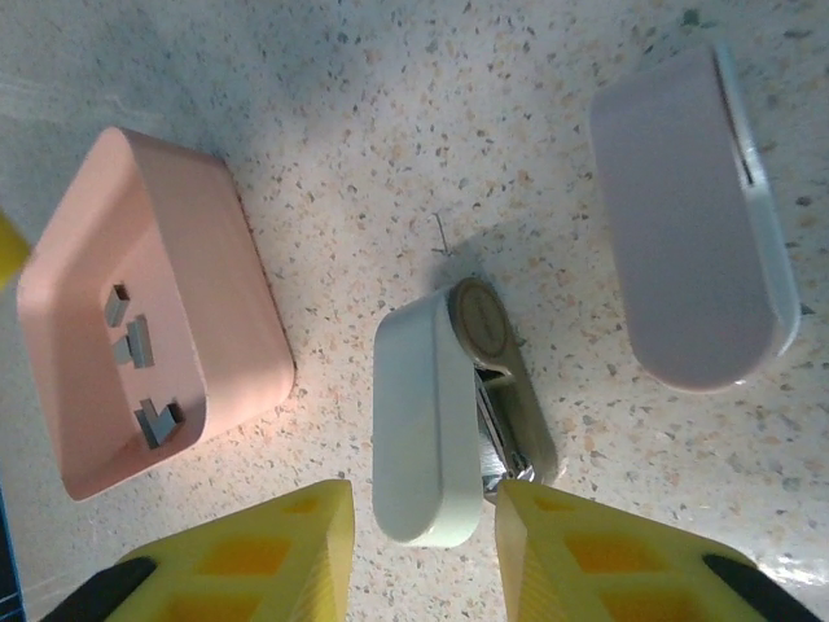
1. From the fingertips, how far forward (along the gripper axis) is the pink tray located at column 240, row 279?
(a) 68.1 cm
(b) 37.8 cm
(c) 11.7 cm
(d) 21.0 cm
(c)
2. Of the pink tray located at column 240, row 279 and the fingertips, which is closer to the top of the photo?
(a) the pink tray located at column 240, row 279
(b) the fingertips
(a)
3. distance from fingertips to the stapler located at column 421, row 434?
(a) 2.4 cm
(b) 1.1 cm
(a)
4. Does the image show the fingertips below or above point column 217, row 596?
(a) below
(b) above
(b)
